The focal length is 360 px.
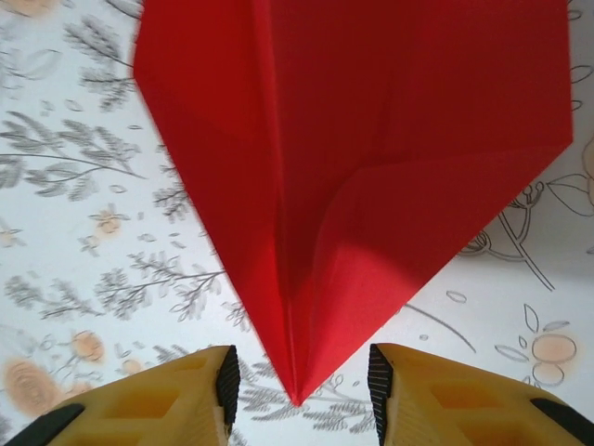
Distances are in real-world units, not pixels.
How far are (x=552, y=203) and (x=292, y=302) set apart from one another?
86 mm

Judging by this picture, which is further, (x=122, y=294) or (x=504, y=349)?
(x=122, y=294)

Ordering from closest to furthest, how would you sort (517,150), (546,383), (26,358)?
1. (517,150)
2. (546,383)
3. (26,358)

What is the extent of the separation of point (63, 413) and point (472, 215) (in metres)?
0.105

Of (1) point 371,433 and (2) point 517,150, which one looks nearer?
(2) point 517,150

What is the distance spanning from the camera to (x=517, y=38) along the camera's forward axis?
3.68 inches

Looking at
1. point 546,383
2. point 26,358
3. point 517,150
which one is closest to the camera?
point 517,150

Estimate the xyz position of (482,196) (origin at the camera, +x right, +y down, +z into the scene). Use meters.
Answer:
(0.051, -0.007, 0.101)

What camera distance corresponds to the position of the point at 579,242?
0.110 m

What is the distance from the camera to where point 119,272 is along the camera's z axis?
6.35 inches

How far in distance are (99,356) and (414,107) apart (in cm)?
18.2

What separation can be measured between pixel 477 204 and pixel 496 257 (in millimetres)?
27

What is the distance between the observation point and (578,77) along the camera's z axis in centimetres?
10.0

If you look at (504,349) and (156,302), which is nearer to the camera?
(504,349)

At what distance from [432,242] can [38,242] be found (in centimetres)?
17.5

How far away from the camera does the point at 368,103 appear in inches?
4.16

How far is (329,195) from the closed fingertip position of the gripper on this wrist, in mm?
49

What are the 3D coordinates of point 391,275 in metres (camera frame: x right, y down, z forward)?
(0.029, 0.017, 0.115)

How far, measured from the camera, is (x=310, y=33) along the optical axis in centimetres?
9.9

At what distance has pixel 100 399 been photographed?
0.065m

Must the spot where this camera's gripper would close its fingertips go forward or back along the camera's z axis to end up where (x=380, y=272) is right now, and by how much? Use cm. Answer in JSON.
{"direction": "forward", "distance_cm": 2.3}

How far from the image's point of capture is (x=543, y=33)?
0.092 m

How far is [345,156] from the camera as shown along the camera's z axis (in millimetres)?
110

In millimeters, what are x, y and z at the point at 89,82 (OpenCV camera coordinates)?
(-82, -55, 140)

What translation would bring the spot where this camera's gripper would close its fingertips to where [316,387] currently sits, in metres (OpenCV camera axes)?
(0.005, 0.027, 0.044)

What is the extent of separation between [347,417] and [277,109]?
0.125 m

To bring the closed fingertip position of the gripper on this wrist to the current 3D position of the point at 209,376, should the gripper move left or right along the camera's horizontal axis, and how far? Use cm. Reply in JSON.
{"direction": "left", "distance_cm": 1.9}
